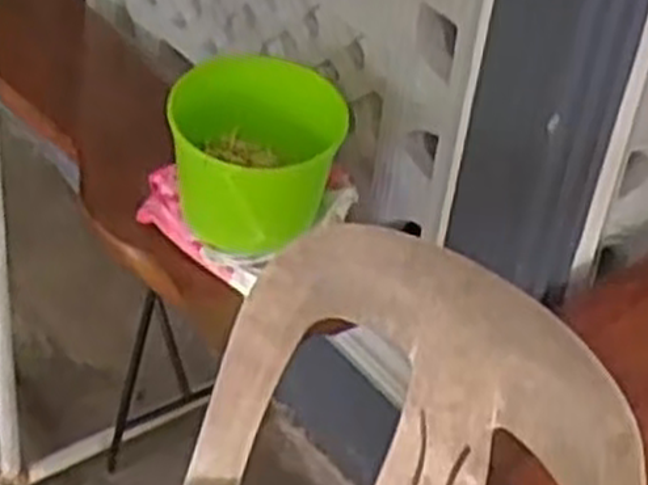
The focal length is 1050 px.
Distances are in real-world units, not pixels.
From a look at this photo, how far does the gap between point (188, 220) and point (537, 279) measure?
47.0 cm

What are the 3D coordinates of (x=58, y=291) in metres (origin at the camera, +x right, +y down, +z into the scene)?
(-0.441, 0.082, 1.728)

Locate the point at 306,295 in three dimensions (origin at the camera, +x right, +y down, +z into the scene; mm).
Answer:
(-15, 44, 884)

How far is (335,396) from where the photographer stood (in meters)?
1.557

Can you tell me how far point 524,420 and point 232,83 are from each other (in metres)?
0.609

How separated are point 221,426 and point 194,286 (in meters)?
0.345

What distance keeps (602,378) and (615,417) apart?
0.098 ft

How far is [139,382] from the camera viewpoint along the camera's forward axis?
5.184 ft

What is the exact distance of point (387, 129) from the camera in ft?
4.360

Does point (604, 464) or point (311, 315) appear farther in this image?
point (311, 315)

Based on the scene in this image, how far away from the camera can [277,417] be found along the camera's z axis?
164.4cm

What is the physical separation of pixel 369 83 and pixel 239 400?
0.572 meters

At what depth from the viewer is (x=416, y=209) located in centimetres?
138.5

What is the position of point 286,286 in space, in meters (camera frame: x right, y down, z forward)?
(-0.032, 0.036, 0.884)

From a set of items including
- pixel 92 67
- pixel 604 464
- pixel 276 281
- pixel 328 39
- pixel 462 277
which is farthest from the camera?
pixel 92 67

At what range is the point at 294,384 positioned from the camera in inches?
63.08

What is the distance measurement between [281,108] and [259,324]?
41.6 cm

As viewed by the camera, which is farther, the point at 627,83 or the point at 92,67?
the point at 92,67

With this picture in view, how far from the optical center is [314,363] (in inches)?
61.59

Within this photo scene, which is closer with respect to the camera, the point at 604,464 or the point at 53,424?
the point at 604,464

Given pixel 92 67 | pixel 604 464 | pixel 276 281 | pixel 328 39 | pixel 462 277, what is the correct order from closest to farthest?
1. pixel 604 464
2. pixel 462 277
3. pixel 276 281
4. pixel 328 39
5. pixel 92 67

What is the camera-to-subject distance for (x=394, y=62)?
1.289 meters

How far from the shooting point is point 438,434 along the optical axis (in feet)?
2.802
